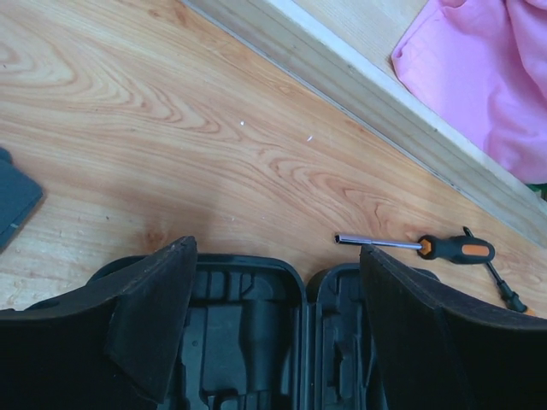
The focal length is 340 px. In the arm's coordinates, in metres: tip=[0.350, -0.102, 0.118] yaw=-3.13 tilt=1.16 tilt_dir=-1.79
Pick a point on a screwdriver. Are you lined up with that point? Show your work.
Screwdriver: pixel (462, 249)
Spot straight below the gripper: (224, 259)
Error right in the picture ≈ 0.249 m
Error up in the picture ≈ 0.024 m
Picture right, in the arm's axes = (cos(yaw), sin(yaw)) = (cos(-3.13), sin(-3.13)) = (-1.000, -0.012)
Picture up, in the arm's axes = (-sin(yaw), cos(yaw)) = (0.012, -1.000)
Move = error right × picture right + error up × picture up = 0.249 × (-1.000, -0.012) + 0.024 × (0.012, -1.000) = (-0.249, -0.027) m
Target = tip + move = (0.350, -0.102) + (-0.249, -0.027) = (0.101, -0.129) m
Distance to move = √((-0.249)² + (-0.027)²) = 0.250 m
Lined up (within 0.02 m)? 0.250 ≥ 0.02, so no
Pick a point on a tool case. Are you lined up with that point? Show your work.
Tool case: pixel (270, 342)
Spot straight below the gripper: (224, 259)
Error right in the picture ≈ 0.043 m
Error up in the picture ≈ -0.054 m
Picture right, in the arm's axes = (cos(yaw), sin(yaw)) = (cos(-3.13), sin(-3.13)) = (-1.000, -0.012)
Picture up, in the arm's axes = (-sin(yaw), cos(yaw)) = (0.012, -1.000)
Move = error right × picture right + error up × picture up = 0.043 × (-1.000, -0.012) + (-0.054) × (0.012, -1.000) = (-0.044, 0.053) m
Target = tip + move = (0.350, -0.102) + (-0.044, 0.053) = (0.306, -0.049) m
Distance to move = √((-0.044)² + 0.053²) = 0.069 m
Lined up (within 0.02 m)? 0.069 ≥ 0.02, so no
